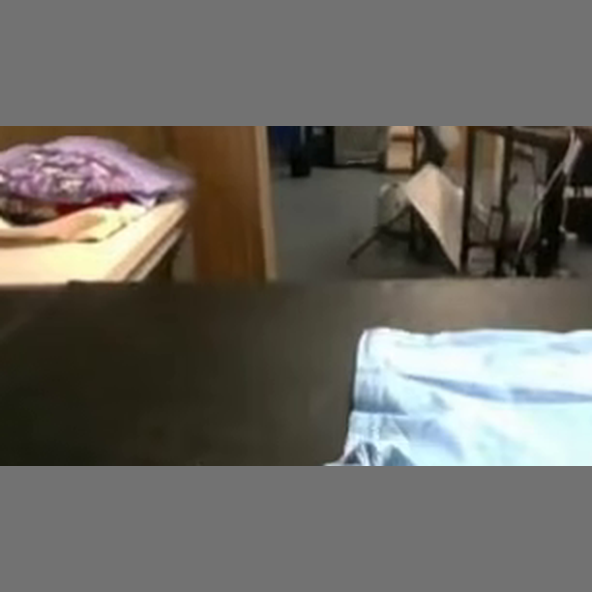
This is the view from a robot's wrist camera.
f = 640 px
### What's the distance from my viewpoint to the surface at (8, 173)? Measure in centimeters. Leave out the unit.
79

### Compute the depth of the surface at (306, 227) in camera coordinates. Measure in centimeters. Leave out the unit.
404

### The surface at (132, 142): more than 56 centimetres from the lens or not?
Yep

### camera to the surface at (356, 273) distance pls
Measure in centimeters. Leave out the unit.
313

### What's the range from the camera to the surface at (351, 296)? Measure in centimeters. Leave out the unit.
56

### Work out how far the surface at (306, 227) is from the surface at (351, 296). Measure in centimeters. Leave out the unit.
351

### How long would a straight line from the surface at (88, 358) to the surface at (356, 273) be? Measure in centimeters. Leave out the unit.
271

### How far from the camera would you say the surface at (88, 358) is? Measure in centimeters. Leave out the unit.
46

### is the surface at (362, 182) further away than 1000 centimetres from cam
Nope

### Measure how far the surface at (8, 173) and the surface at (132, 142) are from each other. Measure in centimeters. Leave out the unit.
59

